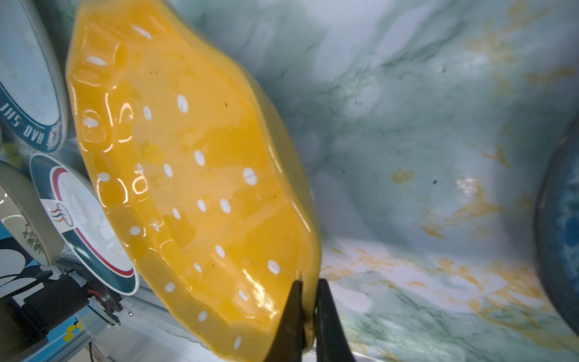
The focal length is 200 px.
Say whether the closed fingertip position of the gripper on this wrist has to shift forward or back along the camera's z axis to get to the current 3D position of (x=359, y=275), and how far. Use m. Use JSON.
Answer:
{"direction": "forward", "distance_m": 0.025}

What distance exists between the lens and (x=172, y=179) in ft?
0.49

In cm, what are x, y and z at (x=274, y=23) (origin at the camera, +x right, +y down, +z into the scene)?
(-1.2, -6.5, 9.1)

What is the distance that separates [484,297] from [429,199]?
5.4 cm

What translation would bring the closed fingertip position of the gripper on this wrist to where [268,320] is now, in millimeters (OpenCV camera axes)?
(-22, 38, 39)

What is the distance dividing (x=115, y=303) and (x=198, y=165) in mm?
339

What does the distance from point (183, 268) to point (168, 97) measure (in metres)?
0.13

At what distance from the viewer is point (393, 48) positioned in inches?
3.08

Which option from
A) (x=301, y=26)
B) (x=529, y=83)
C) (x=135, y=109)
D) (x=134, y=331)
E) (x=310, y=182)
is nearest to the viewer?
(x=529, y=83)

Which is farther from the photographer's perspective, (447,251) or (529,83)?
(447,251)

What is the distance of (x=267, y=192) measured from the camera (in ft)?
0.38

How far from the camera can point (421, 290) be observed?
108 millimetres

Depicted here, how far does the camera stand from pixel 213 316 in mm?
155

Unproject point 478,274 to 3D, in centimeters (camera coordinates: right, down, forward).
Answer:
(8.3, 4.3, 9.4)

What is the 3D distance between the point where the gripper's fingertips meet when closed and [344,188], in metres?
0.05

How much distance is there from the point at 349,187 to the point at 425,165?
34 mm

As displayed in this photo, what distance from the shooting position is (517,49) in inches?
2.60

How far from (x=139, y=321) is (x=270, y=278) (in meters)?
0.31

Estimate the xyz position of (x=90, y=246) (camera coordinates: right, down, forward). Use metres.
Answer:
(-0.265, 0.081, 0.253)

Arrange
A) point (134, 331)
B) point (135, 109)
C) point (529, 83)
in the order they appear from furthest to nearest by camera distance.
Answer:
point (134, 331), point (135, 109), point (529, 83)

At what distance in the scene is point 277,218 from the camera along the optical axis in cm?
11.5

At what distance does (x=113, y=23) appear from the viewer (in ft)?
0.33

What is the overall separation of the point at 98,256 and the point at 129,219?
5.98 inches

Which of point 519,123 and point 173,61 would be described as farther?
point 173,61

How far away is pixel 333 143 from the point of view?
0.10 meters

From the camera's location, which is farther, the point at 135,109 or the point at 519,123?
the point at 135,109

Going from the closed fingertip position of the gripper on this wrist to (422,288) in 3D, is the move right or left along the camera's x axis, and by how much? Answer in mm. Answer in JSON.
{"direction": "right", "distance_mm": 64}
